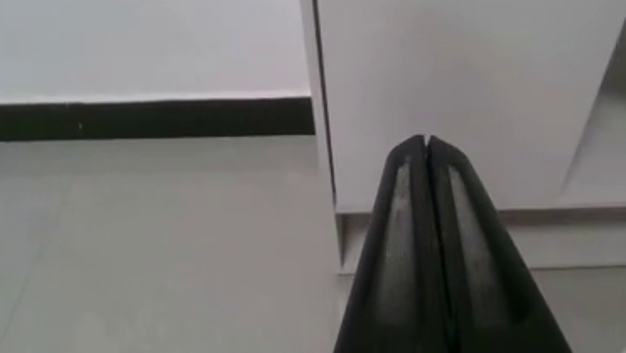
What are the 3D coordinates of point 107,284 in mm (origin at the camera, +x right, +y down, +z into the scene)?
(-242, 129, 681)

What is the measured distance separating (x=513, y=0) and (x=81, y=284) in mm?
577

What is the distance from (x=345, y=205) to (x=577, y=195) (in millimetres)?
245

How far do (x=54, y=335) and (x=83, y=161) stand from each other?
0.251 m

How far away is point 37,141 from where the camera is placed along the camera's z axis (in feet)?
2.703

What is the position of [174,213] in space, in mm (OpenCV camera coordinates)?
(-177, 48, 734)

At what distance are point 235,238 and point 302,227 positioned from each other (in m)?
0.085

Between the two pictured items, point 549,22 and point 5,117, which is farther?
point 5,117

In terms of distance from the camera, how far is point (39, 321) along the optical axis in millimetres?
661

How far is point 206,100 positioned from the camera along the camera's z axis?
75.9 cm

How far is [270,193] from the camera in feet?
2.427

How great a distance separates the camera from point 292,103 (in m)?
0.755

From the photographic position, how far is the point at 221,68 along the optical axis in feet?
2.396

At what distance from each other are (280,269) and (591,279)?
37.9 cm

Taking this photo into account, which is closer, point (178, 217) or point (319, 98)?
point (319, 98)

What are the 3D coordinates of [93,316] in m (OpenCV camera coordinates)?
(-0.250, 0.161, 0.659)

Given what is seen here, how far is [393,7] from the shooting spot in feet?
1.262

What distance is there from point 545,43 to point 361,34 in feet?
0.464

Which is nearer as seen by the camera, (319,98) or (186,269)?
(319,98)

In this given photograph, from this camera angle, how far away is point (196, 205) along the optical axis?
2.427 feet

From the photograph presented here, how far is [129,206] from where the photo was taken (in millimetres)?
747
